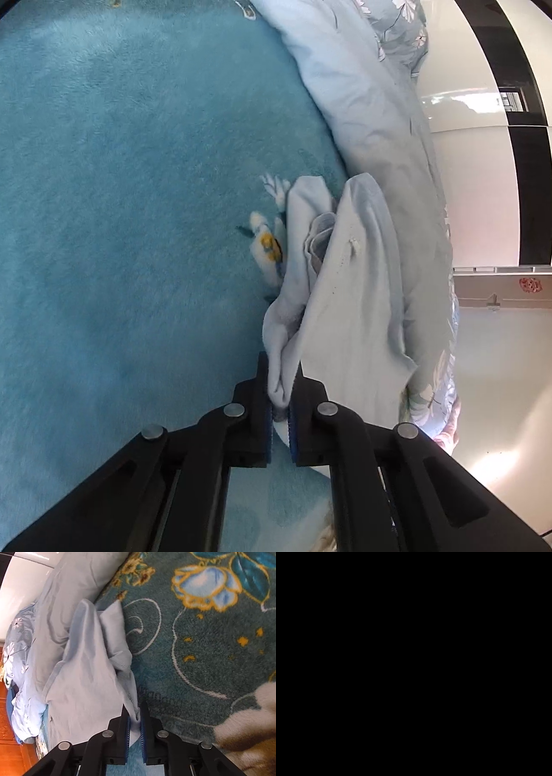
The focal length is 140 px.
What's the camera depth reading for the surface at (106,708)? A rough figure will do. about 183 mm
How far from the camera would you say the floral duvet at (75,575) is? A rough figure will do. about 266 mm
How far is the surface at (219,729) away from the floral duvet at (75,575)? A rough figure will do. about 386 mm
